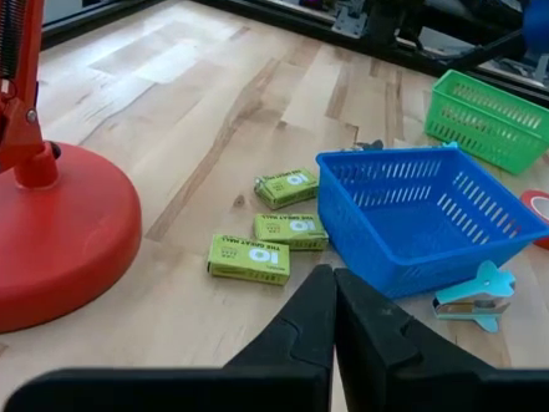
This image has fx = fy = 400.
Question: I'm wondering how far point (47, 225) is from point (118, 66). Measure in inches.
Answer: Around 11.6 inches.

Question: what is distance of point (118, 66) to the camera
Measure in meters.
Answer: Somewhere near 0.501 meters.

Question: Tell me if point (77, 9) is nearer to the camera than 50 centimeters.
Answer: no

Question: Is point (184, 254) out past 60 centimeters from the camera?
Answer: no

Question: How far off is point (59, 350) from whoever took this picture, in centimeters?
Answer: That's 24.5 centimeters.

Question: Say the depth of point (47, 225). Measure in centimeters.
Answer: Close to 27.3 centimeters.

